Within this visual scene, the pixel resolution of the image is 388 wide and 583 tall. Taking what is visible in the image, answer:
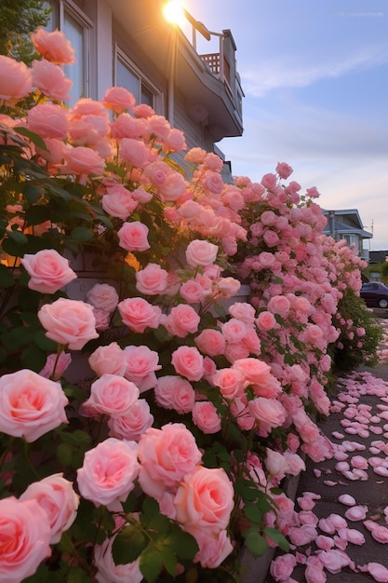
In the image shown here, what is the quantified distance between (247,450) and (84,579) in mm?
967

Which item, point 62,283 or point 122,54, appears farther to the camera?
point 122,54

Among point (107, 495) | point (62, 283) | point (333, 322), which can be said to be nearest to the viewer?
point (107, 495)

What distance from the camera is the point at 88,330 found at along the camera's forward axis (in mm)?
992

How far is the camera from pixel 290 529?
238cm

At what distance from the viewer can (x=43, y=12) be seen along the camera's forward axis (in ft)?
13.6

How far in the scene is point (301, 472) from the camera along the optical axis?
10.6ft

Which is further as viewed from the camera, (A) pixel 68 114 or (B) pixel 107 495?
(A) pixel 68 114

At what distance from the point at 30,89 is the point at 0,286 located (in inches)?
28.3

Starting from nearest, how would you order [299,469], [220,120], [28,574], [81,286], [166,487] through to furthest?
[28,574]
[166,487]
[81,286]
[299,469]
[220,120]

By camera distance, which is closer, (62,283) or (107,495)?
(107,495)

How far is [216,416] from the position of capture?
1479 mm

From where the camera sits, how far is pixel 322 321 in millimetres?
3957

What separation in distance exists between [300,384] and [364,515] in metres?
0.91

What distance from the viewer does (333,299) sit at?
410cm

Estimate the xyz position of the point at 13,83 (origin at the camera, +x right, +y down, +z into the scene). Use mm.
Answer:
(-604, -696, 1327)

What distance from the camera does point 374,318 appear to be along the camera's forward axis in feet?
24.8

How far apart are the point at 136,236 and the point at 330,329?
3140 mm

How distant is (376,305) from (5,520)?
80.2 feet

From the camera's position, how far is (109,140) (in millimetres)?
2125

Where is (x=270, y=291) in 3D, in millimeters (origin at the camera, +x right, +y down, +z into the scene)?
(637, -4, 3309)

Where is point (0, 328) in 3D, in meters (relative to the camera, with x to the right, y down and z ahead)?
(-0.61, 0.12, 1.24)

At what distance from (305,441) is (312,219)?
2121 mm
